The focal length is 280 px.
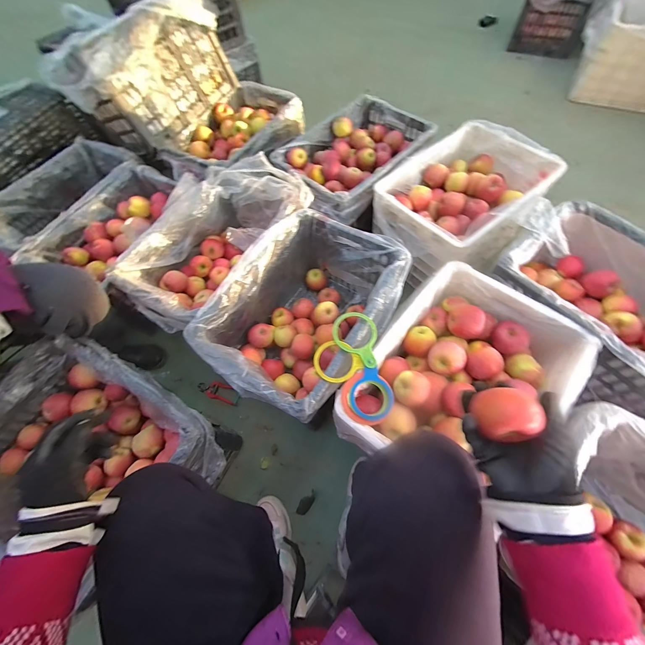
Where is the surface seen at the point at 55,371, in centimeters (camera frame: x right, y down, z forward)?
(-66.3, 12.1, 69.0)

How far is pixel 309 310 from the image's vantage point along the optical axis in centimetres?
90.5

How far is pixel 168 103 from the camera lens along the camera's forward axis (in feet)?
3.222

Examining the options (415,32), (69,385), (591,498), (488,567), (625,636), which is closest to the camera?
(625,636)

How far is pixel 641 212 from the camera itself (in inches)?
47.36

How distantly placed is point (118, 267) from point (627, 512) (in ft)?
4.541

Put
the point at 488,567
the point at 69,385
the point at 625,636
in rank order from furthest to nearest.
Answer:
1. the point at 69,385
2. the point at 488,567
3. the point at 625,636

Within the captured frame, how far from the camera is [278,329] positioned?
32.78 inches

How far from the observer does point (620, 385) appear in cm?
61.8

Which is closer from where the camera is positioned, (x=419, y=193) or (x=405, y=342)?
(x=405, y=342)

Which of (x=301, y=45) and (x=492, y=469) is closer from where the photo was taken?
(x=492, y=469)

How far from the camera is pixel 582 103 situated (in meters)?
1.323

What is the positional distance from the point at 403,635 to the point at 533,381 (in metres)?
0.522

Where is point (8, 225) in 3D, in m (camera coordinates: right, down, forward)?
(-1.072, -0.332, 0.948)

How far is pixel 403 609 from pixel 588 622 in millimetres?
193

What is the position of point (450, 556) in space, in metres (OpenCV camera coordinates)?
(0.155, 0.283, 0.337)

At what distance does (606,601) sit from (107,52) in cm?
147.7

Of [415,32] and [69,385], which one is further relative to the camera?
[415,32]

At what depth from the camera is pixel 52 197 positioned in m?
1.014

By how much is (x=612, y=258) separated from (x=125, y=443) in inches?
53.36

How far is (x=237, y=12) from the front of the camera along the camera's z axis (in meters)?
1.262

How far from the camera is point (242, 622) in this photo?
15.85 inches

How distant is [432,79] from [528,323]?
5.866 ft
